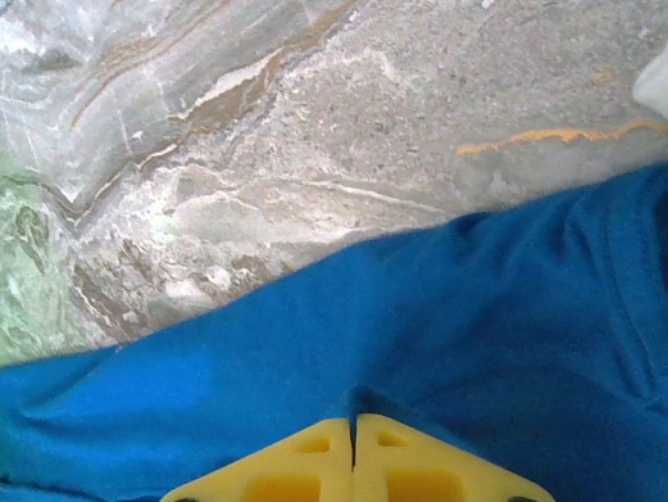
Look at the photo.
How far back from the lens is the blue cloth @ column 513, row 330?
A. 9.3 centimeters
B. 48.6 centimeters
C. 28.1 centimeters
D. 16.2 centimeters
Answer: D.
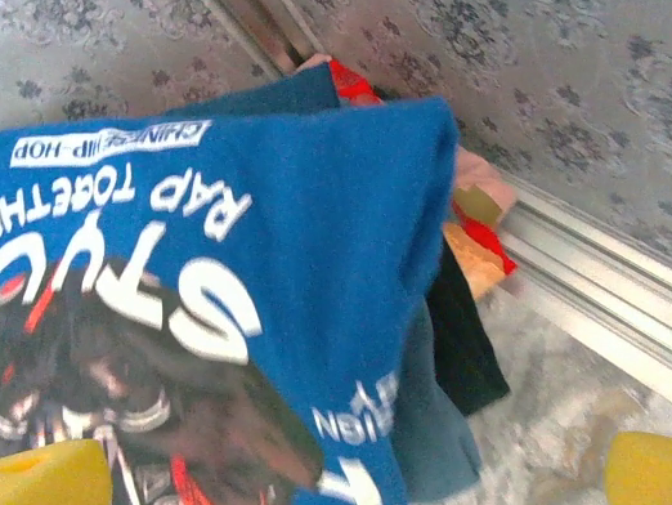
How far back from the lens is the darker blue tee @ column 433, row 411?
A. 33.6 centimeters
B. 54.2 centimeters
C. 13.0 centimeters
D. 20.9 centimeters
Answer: D.
